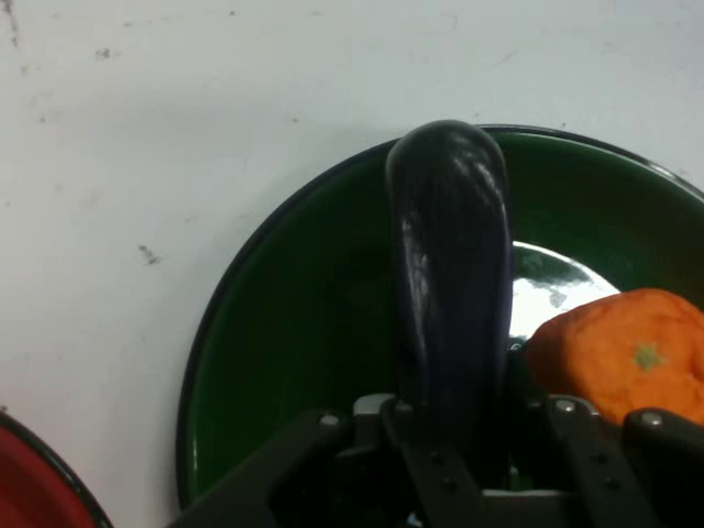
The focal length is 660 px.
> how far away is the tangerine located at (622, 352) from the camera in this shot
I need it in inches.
8.0 in
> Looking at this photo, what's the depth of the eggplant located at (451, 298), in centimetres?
15.9 cm
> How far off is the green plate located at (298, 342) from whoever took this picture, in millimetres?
242 mm
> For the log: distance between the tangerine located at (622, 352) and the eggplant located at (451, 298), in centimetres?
7.5 cm
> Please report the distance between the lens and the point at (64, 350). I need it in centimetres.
25.7 cm
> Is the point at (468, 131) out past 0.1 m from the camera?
yes
